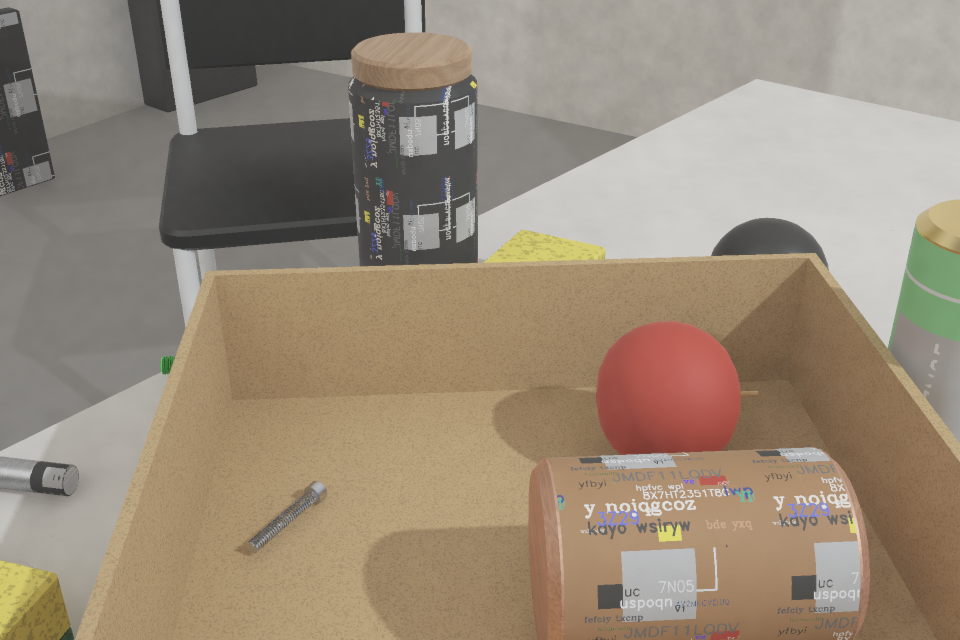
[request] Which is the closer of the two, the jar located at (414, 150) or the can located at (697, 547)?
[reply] The can
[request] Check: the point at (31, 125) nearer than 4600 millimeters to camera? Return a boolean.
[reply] True
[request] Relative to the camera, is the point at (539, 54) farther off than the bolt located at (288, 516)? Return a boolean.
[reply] True
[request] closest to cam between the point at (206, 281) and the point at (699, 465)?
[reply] The point at (699, 465)
